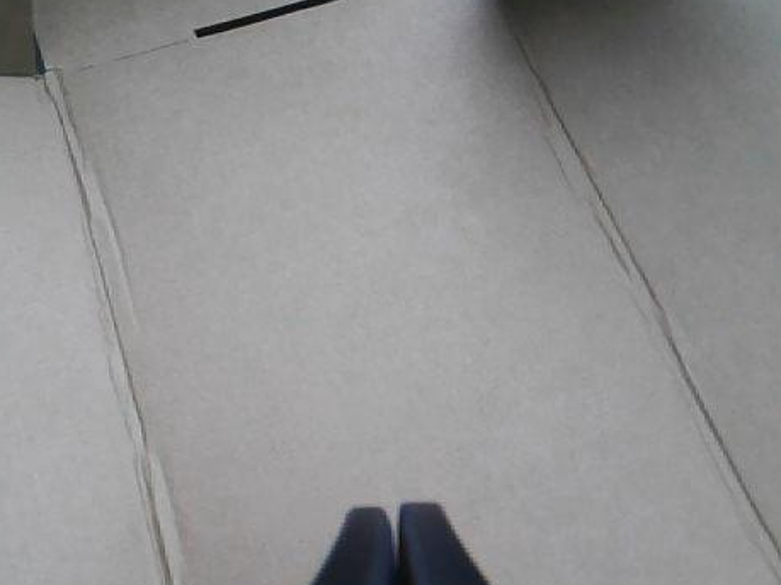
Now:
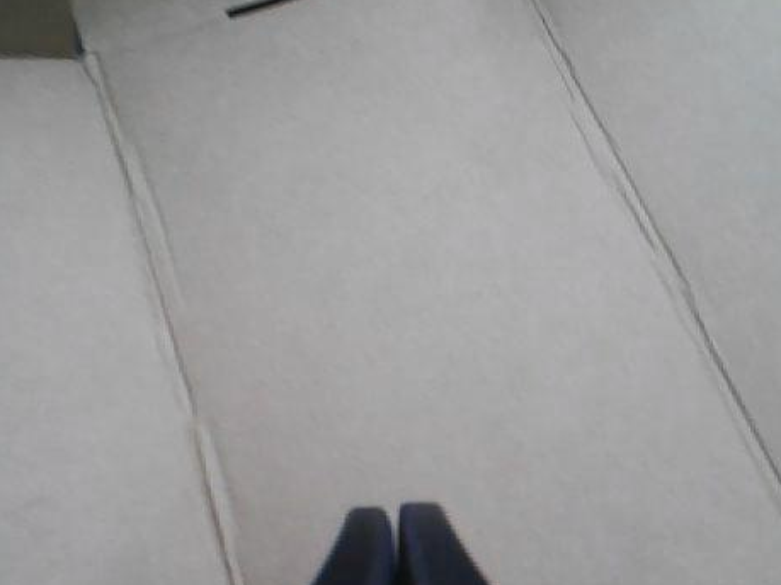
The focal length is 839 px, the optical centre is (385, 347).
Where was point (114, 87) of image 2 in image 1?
[74, 106]
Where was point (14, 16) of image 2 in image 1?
out of view
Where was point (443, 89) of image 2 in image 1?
[412, 112]
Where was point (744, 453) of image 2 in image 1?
[723, 486]
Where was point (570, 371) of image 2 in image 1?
[542, 400]
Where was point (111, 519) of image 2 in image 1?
[51, 555]
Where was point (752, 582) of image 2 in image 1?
out of view
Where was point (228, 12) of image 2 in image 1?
[196, 32]
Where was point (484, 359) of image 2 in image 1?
[452, 387]
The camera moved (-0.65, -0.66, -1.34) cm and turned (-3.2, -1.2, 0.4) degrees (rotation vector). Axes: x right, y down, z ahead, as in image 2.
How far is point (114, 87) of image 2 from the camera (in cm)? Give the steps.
Match in image 1: (74, 106)
Lens distortion: small
Without the rotation = (74, 106) rotated by (3.2, 1.2, -0.4) degrees = (87, 59)
Disparity in y = 59 - 87 = -28 px
Pixels from centre = 59 - 347 = -288 px
Depth = (focal length × move down - pixels from centre × move ahead) / disparity = (839 × (-0.66) - (-288) × (-1.34)) / (-28) = (-553.74 - 385.92) / (-28) = -939.66 / (-28) = 33.6 cm
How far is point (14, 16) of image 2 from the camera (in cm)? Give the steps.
Match in image 1: out of view, so can't triangulate
Depth by eye ≈ 33.3 cm
